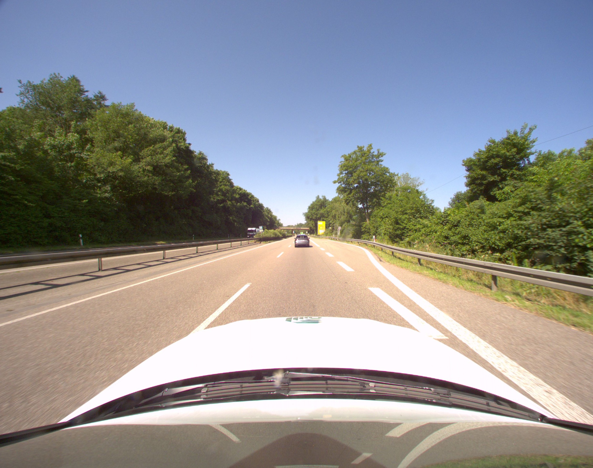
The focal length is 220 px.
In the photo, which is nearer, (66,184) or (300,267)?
(300,267)

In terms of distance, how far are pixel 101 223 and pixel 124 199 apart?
24.6 feet

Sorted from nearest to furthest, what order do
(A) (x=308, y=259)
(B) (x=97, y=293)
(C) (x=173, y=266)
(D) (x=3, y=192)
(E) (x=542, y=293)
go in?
(E) (x=542, y=293)
(B) (x=97, y=293)
(C) (x=173, y=266)
(A) (x=308, y=259)
(D) (x=3, y=192)

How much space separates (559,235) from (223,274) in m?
10.1

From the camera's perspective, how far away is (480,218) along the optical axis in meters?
8.94

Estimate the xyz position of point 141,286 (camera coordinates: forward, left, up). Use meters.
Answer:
(6.80, 4.88, -1.63)

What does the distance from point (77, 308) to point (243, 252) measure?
14.1m

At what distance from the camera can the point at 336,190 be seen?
30940mm

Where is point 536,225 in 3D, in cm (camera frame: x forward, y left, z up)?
(642, -682, 20)

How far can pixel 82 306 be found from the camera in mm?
4810

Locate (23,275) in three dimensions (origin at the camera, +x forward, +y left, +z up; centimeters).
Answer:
(724, 905, -137)

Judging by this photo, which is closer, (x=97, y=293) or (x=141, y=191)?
(x=97, y=293)

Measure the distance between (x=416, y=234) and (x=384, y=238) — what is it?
8508 mm

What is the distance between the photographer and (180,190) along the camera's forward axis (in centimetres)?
3219

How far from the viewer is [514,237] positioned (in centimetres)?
719

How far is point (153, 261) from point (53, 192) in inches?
842

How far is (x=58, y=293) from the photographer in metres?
6.00

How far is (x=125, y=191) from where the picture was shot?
3545 centimetres

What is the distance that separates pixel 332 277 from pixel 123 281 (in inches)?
282

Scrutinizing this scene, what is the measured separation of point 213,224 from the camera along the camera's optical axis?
2240 inches

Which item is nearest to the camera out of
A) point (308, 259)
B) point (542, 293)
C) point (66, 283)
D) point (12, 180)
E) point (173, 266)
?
point (542, 293)

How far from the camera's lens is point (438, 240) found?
36.5ft

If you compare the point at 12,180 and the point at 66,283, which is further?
the point at 12,180
